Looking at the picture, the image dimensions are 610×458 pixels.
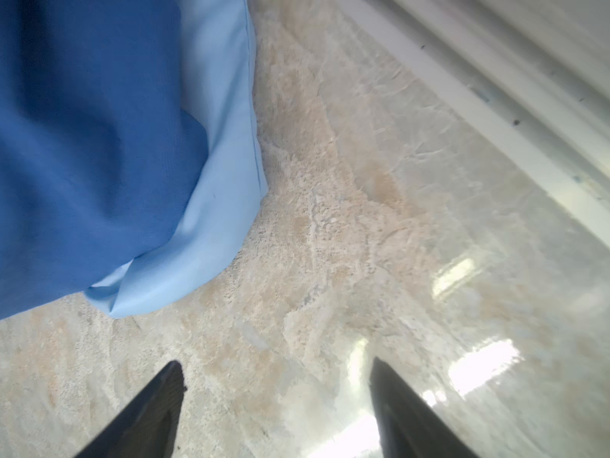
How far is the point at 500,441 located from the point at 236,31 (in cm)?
23.3

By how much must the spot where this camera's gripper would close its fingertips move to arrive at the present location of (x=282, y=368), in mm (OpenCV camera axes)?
(-4, 31, 65)

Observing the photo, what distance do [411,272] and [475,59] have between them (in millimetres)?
97

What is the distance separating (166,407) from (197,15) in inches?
6.82

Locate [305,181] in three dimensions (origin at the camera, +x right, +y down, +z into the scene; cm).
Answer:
(-0.1, -2.6, 14.8)

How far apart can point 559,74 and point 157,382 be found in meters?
0.192

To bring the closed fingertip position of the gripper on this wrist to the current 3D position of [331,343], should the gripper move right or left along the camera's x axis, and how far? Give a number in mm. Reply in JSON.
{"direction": "right", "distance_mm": 25}

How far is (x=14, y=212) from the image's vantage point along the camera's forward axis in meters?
0.103

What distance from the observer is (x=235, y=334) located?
16.6 centimetres

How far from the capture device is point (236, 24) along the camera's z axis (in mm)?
135

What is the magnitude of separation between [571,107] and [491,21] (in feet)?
0.160

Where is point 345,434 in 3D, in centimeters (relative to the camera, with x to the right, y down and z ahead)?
(2.3, 11.1, 15.1)

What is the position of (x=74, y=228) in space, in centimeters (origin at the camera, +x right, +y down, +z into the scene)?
(-12.2, 0.0, 12.5)

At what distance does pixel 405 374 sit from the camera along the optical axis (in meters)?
0.141

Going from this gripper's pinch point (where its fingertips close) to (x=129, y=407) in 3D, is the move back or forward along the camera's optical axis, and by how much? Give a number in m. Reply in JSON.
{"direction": "back", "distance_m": 0.027}

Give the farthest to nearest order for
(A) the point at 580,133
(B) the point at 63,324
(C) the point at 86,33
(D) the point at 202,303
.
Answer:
(B) the point at 63,324
(D) the point at 202,303
(A) the point at 580,133
(C) the point at 86,33

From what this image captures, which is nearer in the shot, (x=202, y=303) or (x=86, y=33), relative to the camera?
(x=86, y=33)

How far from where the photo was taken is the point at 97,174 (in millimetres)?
109

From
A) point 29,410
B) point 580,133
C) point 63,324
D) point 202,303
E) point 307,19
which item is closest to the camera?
point 580,133

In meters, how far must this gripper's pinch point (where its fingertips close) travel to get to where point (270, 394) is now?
0.085

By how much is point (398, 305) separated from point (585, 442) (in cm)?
8.8

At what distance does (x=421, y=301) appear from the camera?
136mm

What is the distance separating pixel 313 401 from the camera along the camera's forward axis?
0.508 ft

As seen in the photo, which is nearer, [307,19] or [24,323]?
[307,19]

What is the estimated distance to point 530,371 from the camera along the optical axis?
12.7cm

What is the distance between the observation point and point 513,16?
0.124 meters

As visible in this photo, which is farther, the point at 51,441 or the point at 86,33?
the point at 51,441
